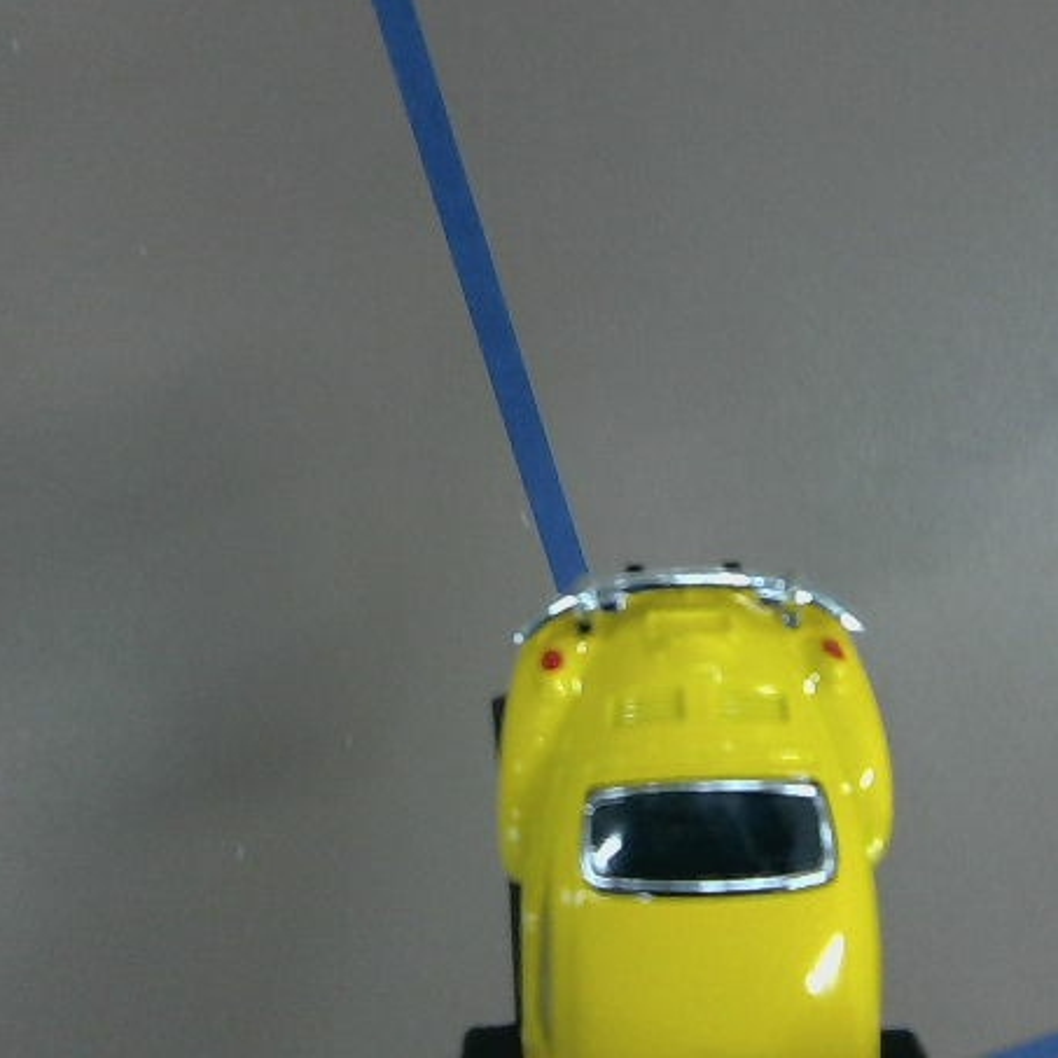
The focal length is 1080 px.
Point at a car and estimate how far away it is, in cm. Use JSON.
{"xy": [697, 764], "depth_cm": 11.2}
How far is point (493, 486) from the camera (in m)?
0.299
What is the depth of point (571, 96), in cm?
28.8
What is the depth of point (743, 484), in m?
0.304
